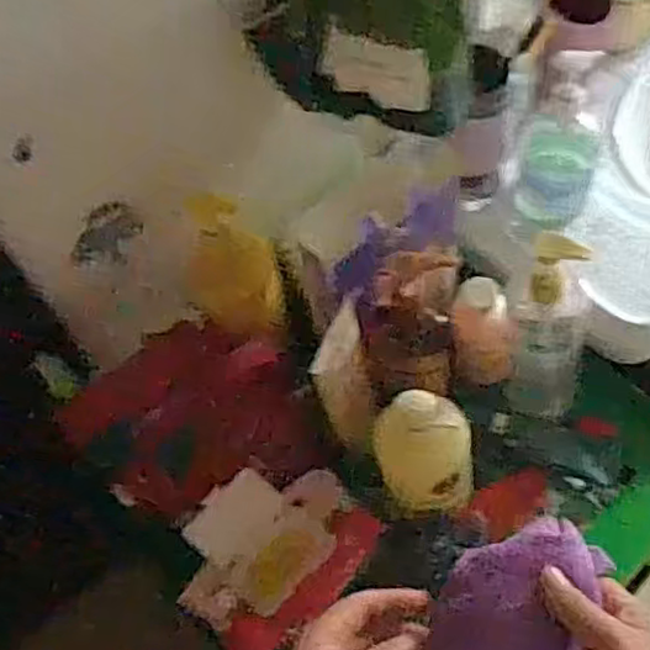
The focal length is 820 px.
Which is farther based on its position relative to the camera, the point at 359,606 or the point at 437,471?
the point at 437,471

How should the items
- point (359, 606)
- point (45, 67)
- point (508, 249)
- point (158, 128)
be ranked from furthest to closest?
point (508, 249), point (158, 128), point (45, 67), point (359, 606)

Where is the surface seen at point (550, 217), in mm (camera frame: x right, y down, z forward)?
(248, -117, 894)

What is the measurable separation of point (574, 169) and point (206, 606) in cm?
58.4

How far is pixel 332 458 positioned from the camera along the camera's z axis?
2.496ft

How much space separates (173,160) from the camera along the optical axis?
30.93 inches

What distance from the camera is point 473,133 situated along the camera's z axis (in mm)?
866

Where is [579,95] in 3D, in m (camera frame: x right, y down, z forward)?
(0.239, -0.213, 0.774)

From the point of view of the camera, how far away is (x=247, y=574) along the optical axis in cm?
76.4

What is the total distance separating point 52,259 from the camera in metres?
0.737

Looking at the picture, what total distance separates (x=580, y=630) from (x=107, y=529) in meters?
0.487

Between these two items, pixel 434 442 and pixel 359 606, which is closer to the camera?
pixel 359 606

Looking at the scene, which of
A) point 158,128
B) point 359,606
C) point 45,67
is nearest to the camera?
point 359,606

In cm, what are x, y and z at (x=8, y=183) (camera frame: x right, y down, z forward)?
(-23.1, -10.0, 69.0)

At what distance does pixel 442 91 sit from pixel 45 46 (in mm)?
301

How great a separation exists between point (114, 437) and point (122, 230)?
182 millimetres

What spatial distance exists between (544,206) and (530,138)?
0.071 metres

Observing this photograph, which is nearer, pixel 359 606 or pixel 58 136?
pixel 359 606

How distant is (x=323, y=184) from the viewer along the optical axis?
859 millimetres

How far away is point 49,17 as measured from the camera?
0.688 m

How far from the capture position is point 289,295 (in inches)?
31.64

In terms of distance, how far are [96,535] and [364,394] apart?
271 mm

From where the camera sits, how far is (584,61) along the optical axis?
2.503 ft
